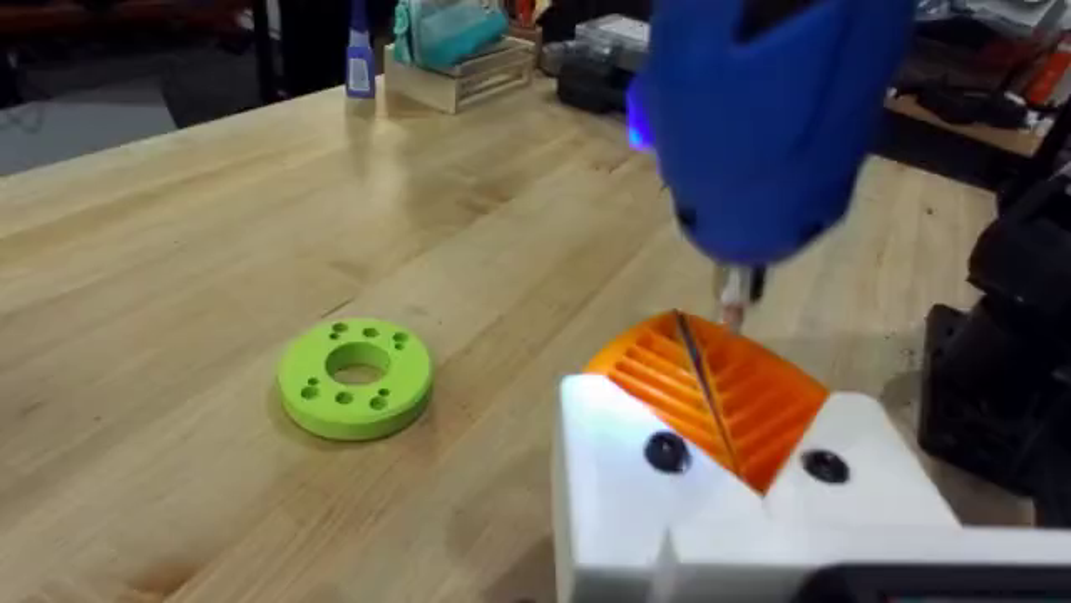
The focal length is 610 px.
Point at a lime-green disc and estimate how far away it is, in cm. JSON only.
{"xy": [347, 411], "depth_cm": 33.4}
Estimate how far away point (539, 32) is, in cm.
90.9
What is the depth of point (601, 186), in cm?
65.4
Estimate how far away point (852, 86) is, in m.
0.113
